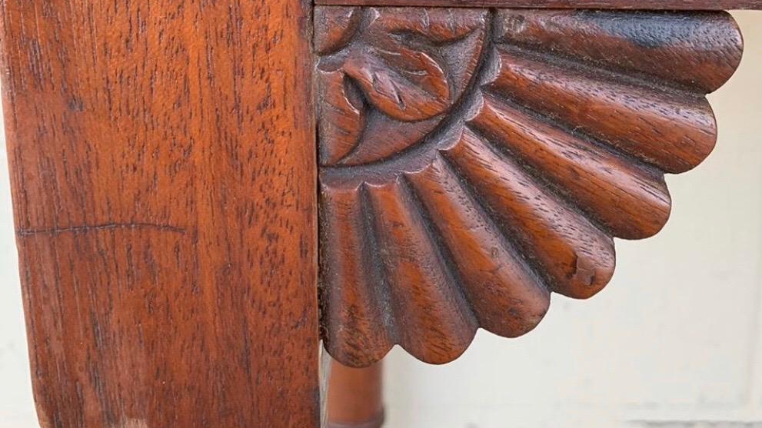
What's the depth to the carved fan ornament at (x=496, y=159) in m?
0.247 metres
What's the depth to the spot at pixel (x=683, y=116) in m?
0.248 metres
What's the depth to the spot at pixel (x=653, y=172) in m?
0.254 metres
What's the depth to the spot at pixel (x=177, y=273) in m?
0.246 metres
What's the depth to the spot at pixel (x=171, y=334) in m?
0.249 metres
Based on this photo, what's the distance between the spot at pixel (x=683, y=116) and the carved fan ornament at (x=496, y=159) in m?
0.035 metres
